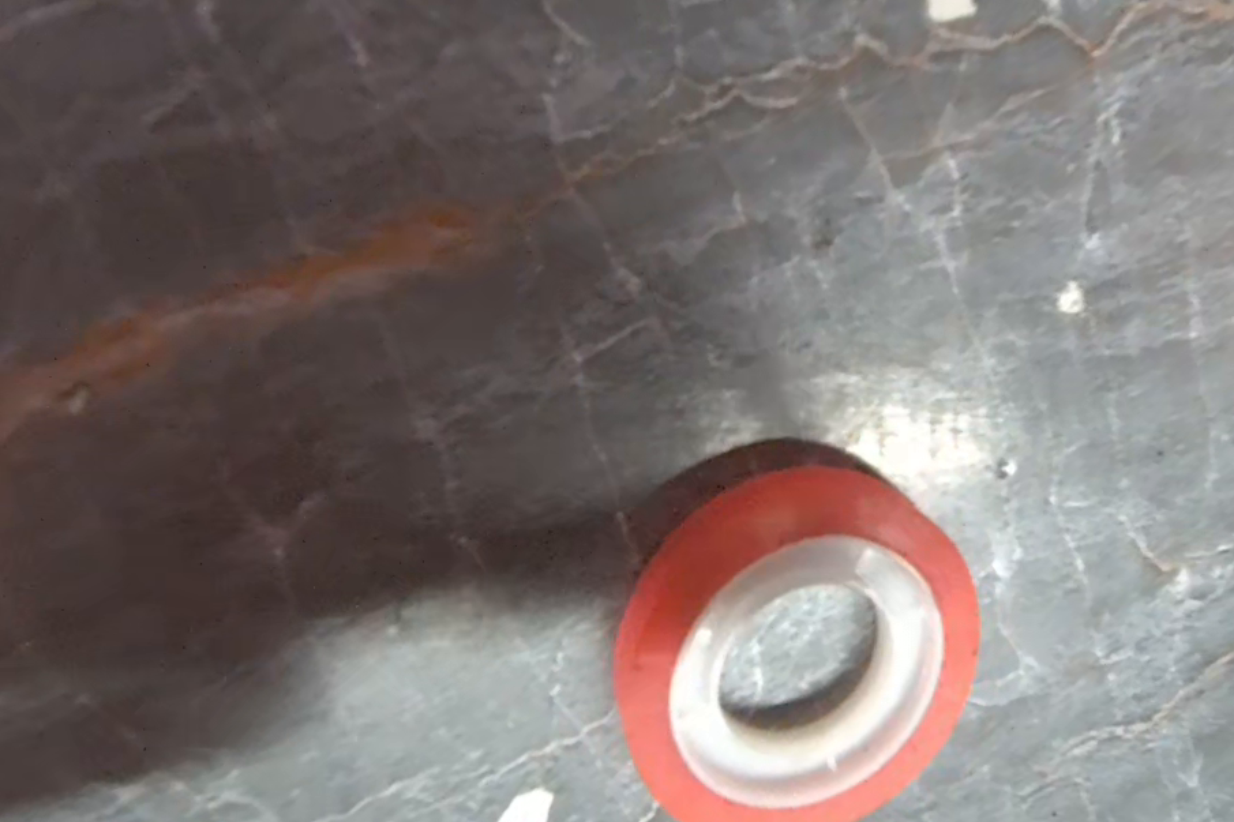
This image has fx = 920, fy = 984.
For a two-finger grasp, how wide is the red tape roll, in inches? Answer: 2.0 inches
From where this photo was taken, how far away is the red tape roll, in inches? Answer: 4.7 inches
